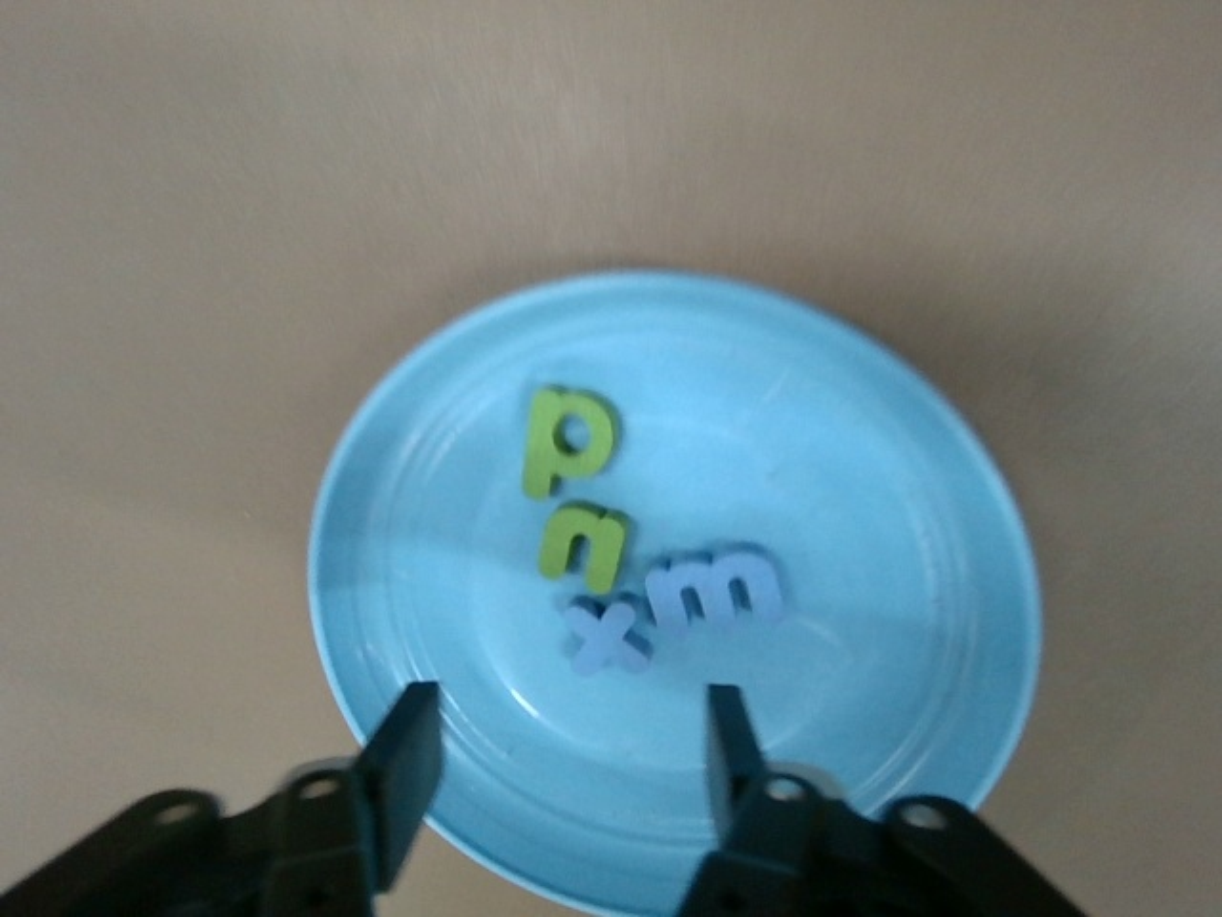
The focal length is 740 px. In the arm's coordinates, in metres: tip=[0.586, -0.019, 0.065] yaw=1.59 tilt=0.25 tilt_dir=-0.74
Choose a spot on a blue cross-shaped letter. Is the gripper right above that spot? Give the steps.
Blue cross-shaped letter: pixel (608, 640)
Going straight down, the gripper lands at: (617, 621)
Offset right in the image ≈ -0.003 m
Offset up in the image ≈ -0.007 m
Image right, in the arm's axes = (cos(yaw), sin(yaw)) = (cos(1.59), sin(1.59)) = (-0.019, 1.000)
Image up, in the arm's axes = (-sin(yaw), cos(yaw)) = (-1.000, -0.019)
Move = offset right × image right + offset up × image up = -0.003 × (-0.019, 1.000) + (-0.007) × (-1.000, -0.019) = (0.007, -0.003) m
Target = tip + move = (0.586, -0.019) + (0.007, -0.003) = (0.593, -0.022) m
Distance to move = √(0.007² + (-0.003)²) = 0.008 m
Lined up (within 0.02 m)? 0.008 < 0.02, so yes
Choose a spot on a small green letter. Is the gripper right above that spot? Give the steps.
Small green letter: pixel (554, 457)
Going straight down, the gripper lands at: (617, 621)
Offset right in the image ≈ -0.016 m
Offset up in the image ≈ 0.050 m
Image right, in the arm's axes = (cos(yaw), sin(yaw)) = (cos(1.59), sin(1.59)) = (-0.019, 1.000)
Image up, in the arm's axes = (-sin(yaw), cos(yaw)) = (-1.000, -0.019)
Move = offset right × image right + offset up × image up = -0.016 × (-0.019, 1.000) + 0.050 × (-1.000, -0.019) = (-0.050, -0.017) m
Target = tip + move = (0.586, -0.019) + (-0.050, -0.017) = (0.536, -0.036) m
Distance to move = √((-0.050)² + (-0.017)²) = 0.053 m
Lined up (within 0.02 m)? 0.053 ≥ 0.02, so no
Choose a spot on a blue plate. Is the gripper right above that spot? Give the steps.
Blue plate: pixel (778, 434)
Going straight down, the gripper lands at: (617, 621)
Offset right in the image ≈ 0.045 m
Offset up in the image ≈ 0.057 m
Image right, in the arm's axes = (cos(yaw), sin(yaw)) = (cos(1.59), sin(1.59)) = (-0.019, 1.000)
Image up, in the arm's axes = (-sin(yaw), cos(yaw)) = (-1.000, -0.019)
Move = offset right × image right + offset up × image up = 0.045 × (-0.019, 1.000) + 0.057 × (-1.000, -0.019) = (-0.058, 0.044) m
Target = tip + move = (0.586, -0.019) + (-0.058, 0.044) = (0.528, 0.025) m
Distance to move = √((-0.058)² + 0.044²) = 0.073 m
Lined up (within 0.02 m)? 0.073 ≥ 0.02, so no
